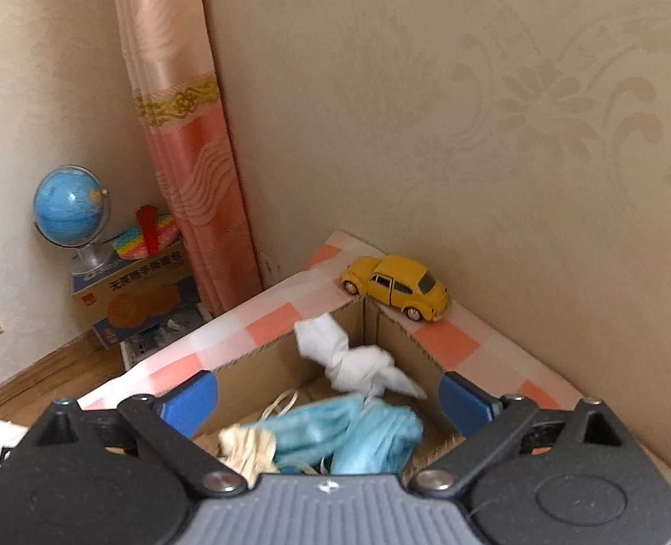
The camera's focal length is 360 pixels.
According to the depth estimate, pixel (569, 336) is 26.3 centimetres from the camera.
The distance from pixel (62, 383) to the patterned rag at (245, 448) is 117.2 centimetres.
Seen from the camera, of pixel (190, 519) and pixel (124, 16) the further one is pixel (124, 16).
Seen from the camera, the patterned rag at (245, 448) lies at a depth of 20.4 centimetres.
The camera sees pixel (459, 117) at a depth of 27.4 centimetres.
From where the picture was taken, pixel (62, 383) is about 93.4 centimetres away.
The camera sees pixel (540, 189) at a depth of 24.0 centimetres.
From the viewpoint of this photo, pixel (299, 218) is 59.8 centimetres away.
